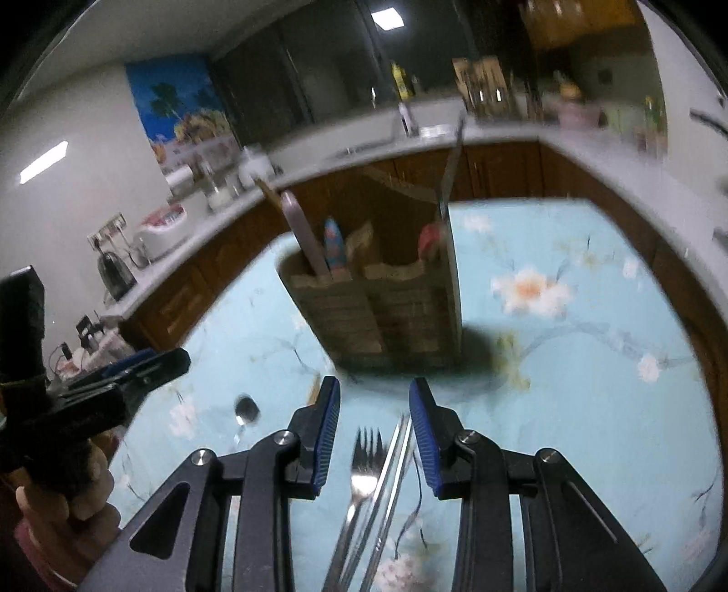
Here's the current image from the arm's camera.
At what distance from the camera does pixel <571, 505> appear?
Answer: roughly 4.6 centimeters
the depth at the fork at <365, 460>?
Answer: roughly 21.7 centimeters
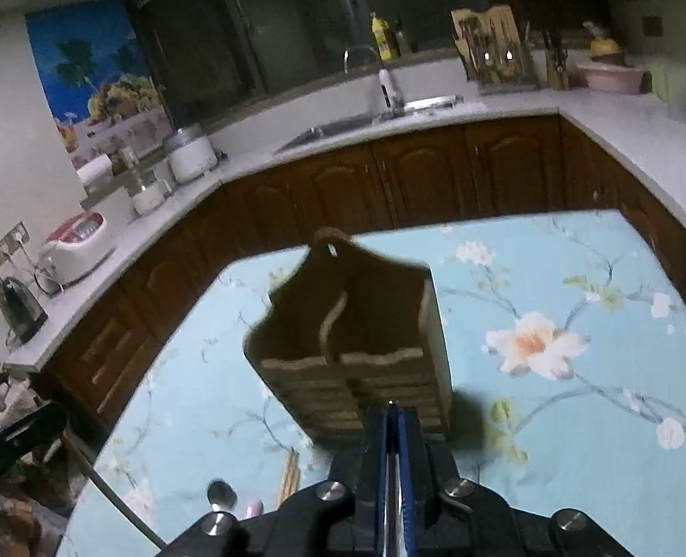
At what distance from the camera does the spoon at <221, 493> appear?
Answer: roughly 31.4 centimeters
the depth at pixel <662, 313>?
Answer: roughly 30.1 centimeters
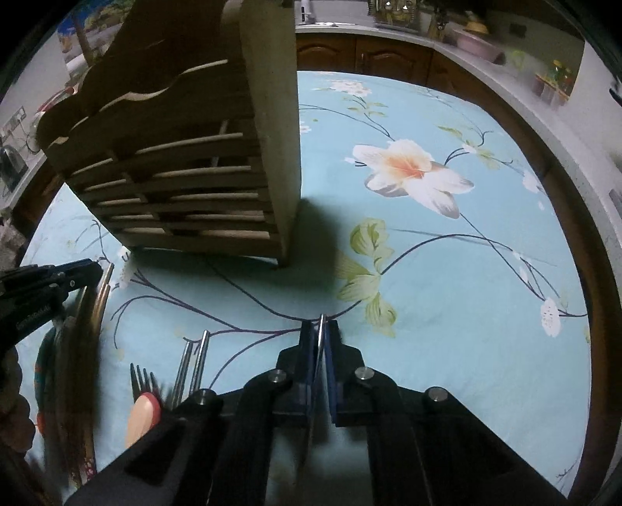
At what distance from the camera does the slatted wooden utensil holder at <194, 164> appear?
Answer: roughly 8.4 centimeters
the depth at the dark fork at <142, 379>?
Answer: roughly 10.8 centimeters
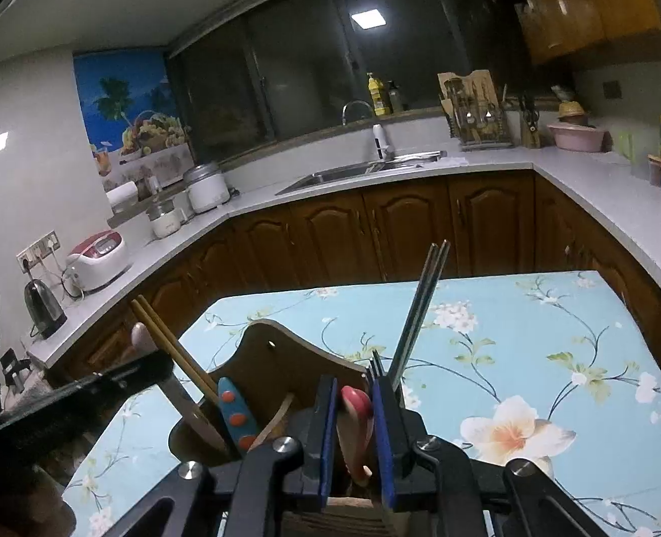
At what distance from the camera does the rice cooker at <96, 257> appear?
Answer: roughly 100.8 centimeters
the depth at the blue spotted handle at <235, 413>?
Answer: roughly 19.3 centimeters
